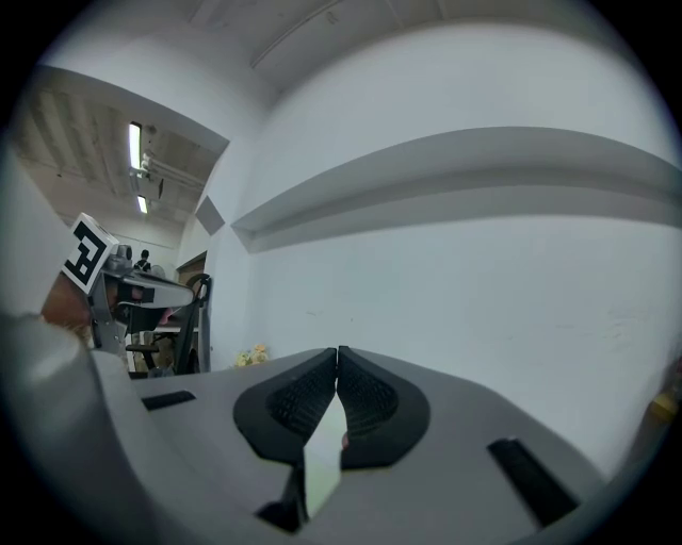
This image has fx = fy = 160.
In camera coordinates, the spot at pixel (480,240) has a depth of 33.4 cm.
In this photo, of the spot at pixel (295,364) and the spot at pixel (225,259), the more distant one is the spot at pixel (225,259).
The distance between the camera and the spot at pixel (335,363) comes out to 10.0 cm.
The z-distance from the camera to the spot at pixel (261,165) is 73.9 cm.
